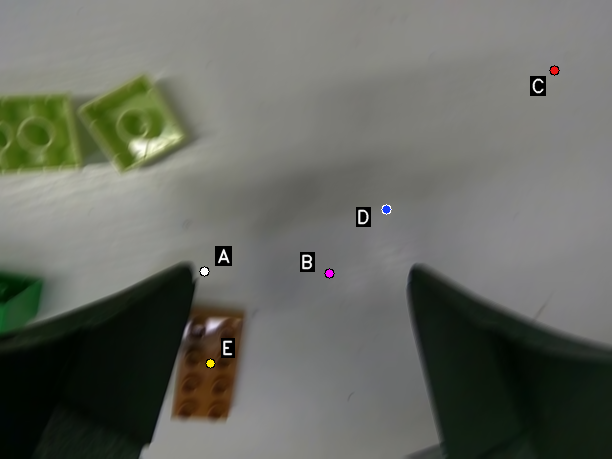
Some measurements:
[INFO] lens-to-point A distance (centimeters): 20
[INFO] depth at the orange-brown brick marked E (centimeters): 21
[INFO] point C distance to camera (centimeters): 21
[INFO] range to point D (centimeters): 21
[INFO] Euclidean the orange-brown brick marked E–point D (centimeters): 13
